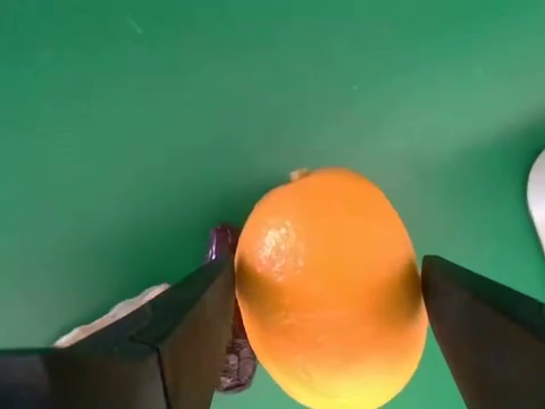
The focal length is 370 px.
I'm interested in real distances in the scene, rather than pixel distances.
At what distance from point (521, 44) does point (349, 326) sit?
0.169 meters

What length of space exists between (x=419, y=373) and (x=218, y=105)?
5.66 inches

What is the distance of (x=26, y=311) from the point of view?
13.0 centimetres

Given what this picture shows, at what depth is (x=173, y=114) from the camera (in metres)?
0.140

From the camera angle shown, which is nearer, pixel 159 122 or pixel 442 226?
pixel 159 122

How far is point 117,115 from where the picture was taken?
13.7 cm

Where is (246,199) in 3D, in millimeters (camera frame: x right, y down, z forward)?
(-10, -2, 145)

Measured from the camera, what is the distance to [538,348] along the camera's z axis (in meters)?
0.058

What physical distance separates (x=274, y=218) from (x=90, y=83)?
3.49 inches

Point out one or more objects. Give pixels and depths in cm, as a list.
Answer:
- orange citrus fruit [332,283]: 9.2 cm

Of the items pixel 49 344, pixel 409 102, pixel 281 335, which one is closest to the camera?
pixel 281 335

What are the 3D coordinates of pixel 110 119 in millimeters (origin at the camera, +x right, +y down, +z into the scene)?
(-58, -31, 136)

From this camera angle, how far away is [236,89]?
0.145 metres

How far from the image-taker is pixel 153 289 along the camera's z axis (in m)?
0.136

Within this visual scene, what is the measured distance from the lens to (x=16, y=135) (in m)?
0.131

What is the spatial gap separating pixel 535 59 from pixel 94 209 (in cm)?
21.0

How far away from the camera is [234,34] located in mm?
145

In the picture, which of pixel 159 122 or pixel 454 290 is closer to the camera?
pixel 454 290
